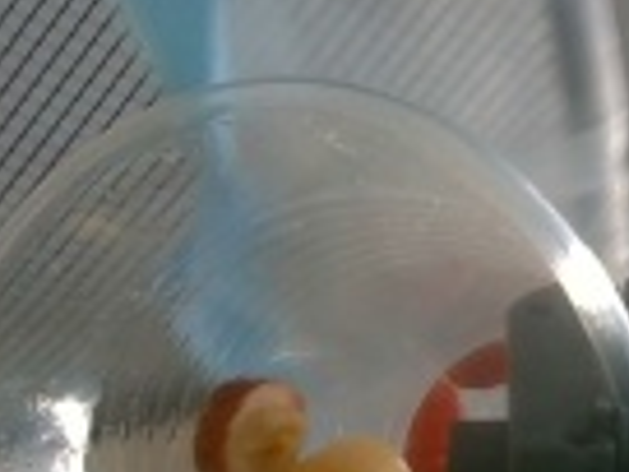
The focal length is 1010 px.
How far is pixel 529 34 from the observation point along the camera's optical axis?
0.171 m

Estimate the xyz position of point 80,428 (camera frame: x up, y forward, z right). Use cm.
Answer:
(-2.9, 15.7, -3.4)

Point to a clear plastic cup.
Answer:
(228, 455)

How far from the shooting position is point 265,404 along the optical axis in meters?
0.159

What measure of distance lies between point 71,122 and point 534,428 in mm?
141

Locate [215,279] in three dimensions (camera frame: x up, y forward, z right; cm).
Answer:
(-0.7, 15.4, -1.4)

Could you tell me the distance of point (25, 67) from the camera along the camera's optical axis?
197mm

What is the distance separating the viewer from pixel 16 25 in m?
0.195

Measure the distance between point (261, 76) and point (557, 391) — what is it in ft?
0.304

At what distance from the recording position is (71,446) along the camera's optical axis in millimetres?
157

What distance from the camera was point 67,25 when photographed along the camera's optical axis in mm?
197

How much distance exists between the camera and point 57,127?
0.201 m

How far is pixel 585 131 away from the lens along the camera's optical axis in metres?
0.178
